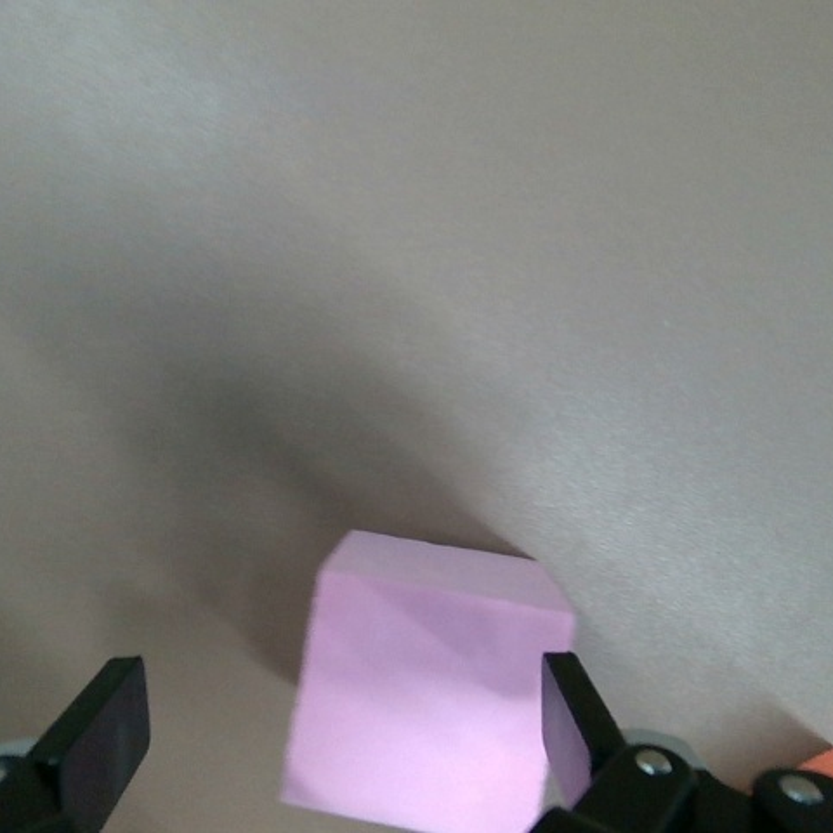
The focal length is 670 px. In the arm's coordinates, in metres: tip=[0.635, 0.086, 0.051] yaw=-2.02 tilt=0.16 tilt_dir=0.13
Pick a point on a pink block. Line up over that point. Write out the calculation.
Pink block: pixel (415, 728)
Spot straight below the gripper: (346, 663)
Gap right in the image ≈ 0.017 m
Gap up in the image ≈ -0.014 m
Image right, in the arm's axes = (cos(yaw), sin(yaw)) = (cos(-2.02), sin(-2.02)) = (-0.434, -0.901)
Image up, in the arm's axes = (-sin(yaw), cos(yaw)) = (0.901, -0.434)
Move = gap right × image right + gap up × image up = 0.017 × (-0.434, -0.901) + (-0.014) × (0.901, -0.434) = (-0.020, -0.009) m
Goal = tip + move = (0.635, 0.086) + (-0.020, -0.009) = (0.615, 0.077) m
Distance to move = √((-0.020)² + (-0.009)²) = 0.022 m
Lined up before the move (within 0.02 m)? 0.022 ≥ 0.02, so no
